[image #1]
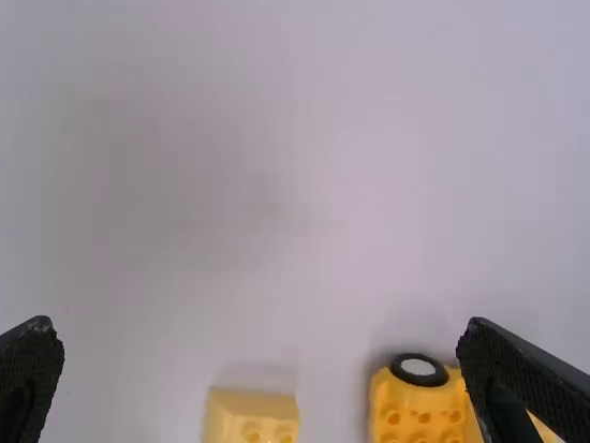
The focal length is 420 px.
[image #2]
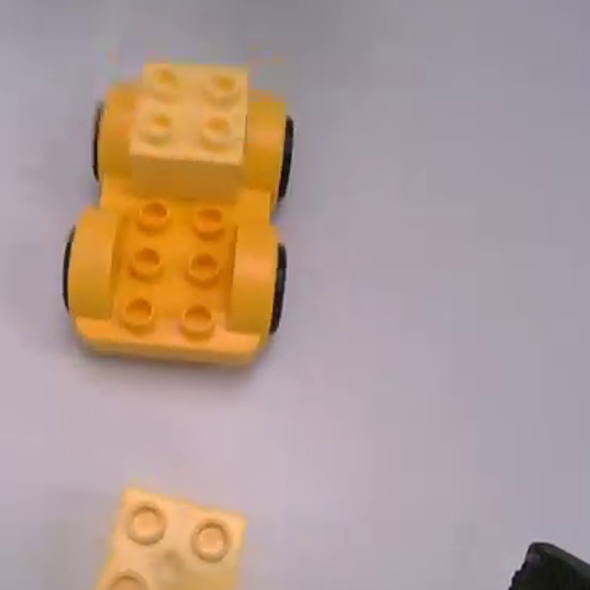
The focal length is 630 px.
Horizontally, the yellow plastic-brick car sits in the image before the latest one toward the right.
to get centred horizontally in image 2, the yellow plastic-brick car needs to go right.
